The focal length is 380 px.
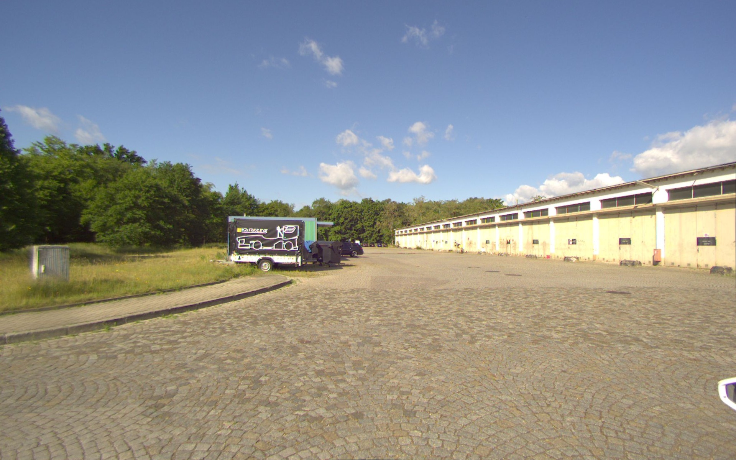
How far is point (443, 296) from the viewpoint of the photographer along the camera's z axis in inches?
391

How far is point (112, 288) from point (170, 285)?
1381 mm

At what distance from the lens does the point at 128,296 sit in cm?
895

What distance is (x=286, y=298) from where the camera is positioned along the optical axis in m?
9.81

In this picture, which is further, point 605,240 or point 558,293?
point 605,240

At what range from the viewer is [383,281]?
13636 mm

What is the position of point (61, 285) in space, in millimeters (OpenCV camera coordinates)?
(-6976, 1152, 8518)

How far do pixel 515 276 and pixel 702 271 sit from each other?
36.0 ft

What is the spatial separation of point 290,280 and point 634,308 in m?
10.3

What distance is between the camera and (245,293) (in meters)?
10.7

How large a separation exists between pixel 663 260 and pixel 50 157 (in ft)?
275

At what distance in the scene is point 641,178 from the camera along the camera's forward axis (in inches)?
1018

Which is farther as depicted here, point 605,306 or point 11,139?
point 11,139

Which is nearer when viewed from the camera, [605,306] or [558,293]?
[605,306]

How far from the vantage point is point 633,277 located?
1613cm

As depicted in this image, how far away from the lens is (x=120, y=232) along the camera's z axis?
41.9m

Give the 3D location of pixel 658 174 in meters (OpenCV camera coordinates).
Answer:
(18.62, -3.60, 24.40)

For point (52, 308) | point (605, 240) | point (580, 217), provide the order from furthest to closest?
1. point (580, 217)
2. point (605, 240)
3. point (52, 308)

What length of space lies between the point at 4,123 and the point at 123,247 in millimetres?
13047

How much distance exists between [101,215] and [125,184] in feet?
13.7

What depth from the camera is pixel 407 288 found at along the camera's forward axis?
39.5 ft

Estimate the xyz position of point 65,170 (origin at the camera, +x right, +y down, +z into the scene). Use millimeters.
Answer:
(-47709, -9440, 58956)

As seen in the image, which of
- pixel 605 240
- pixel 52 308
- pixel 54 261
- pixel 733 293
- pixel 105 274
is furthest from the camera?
pixel 605 240
